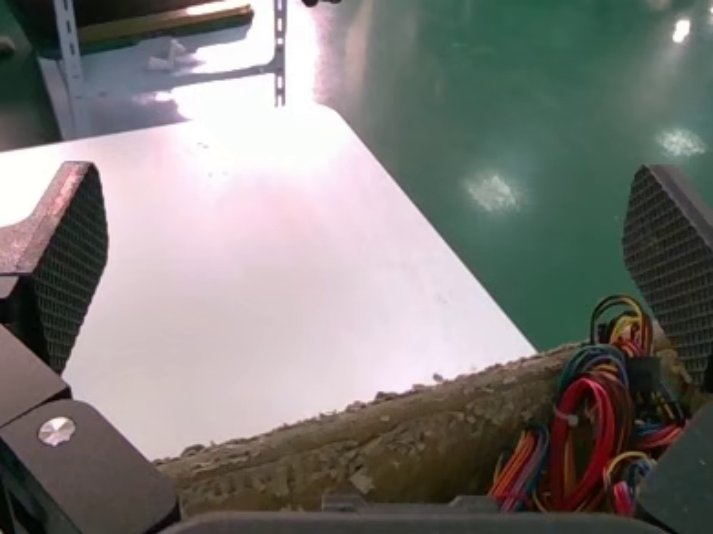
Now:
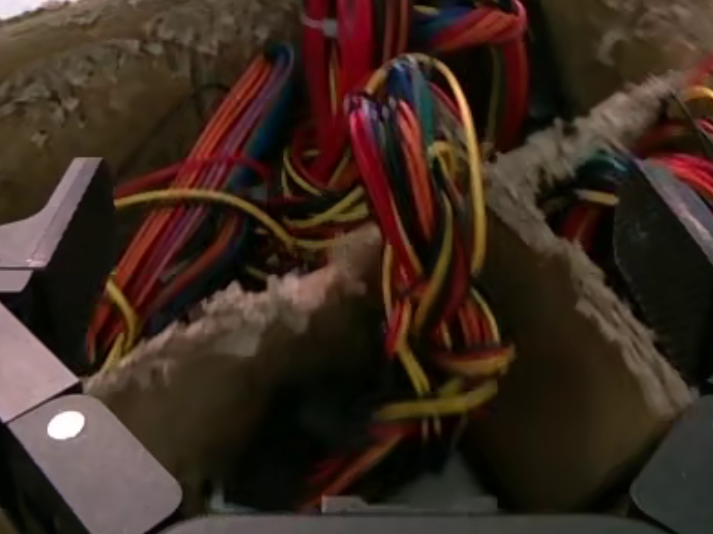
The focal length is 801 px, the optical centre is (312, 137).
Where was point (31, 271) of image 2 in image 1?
on the gripper
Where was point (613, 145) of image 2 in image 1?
out of view
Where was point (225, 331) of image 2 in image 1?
out of view
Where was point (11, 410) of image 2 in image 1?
on the gripper
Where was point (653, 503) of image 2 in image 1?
on the gripper
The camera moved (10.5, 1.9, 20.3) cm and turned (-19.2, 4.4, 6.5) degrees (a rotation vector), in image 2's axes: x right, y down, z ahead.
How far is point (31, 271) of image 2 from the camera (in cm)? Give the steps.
Same point in image 1: it moves with the camera, so can't triangulate
Depth by eye ≈ 11.3 cm
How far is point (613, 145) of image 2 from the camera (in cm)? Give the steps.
Same point in image 1: out of view, so can't triangulate
Depth by eye ≈ 23.7 cm
